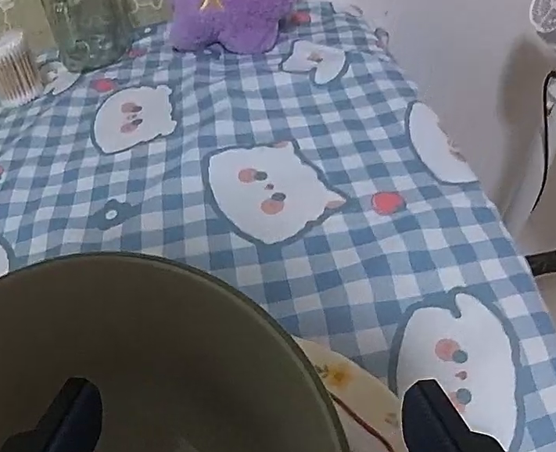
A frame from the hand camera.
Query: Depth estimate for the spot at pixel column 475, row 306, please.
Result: It's roughly 25.3 centimetres from the lens.
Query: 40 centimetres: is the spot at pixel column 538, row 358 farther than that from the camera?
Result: no
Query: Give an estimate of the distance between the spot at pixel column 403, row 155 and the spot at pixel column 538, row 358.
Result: Around 18.1 centimetres.
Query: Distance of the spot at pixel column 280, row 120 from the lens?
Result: 39.1 centimetres.
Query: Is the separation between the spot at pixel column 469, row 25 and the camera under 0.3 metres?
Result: no
